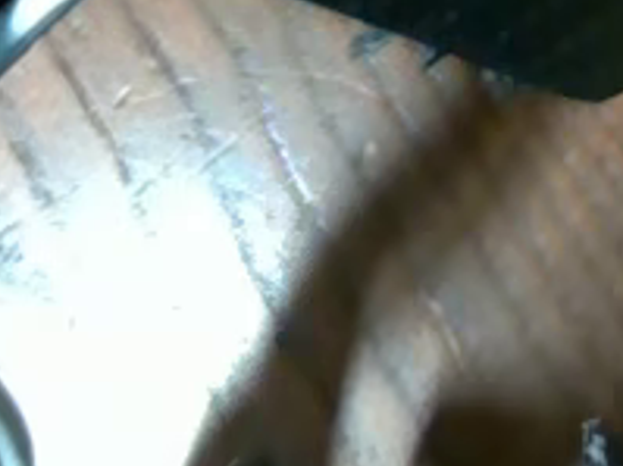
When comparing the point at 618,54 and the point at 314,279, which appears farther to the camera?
the point at 314,279

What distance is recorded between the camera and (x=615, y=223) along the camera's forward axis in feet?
0.365

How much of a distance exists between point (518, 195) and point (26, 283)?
0.206 ft

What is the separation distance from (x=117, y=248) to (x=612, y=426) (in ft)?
0.206

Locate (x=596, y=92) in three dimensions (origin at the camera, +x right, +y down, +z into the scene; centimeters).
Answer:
(1.8, -0.9, 6.3)

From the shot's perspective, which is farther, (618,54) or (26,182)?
(26,182)

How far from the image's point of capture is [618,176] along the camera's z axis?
0.364 ft

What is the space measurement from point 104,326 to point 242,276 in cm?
1.9

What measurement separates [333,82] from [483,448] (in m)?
0.046

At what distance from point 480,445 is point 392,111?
40 mm

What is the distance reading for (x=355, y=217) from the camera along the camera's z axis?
0.120m

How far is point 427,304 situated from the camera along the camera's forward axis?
117 mm

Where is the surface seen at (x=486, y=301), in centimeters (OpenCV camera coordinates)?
(2.0, 0.8, 11.5)

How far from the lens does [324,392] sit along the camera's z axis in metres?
0.121

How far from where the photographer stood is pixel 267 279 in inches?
4.84

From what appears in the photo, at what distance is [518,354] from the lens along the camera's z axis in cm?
11.4

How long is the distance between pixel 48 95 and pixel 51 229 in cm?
1.7

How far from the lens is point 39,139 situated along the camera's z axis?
0.433ft

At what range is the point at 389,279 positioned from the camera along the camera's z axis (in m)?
0.119

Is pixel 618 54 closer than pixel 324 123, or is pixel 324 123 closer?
pixel 618 54

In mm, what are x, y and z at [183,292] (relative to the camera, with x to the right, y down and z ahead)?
(-15, 7, 126)
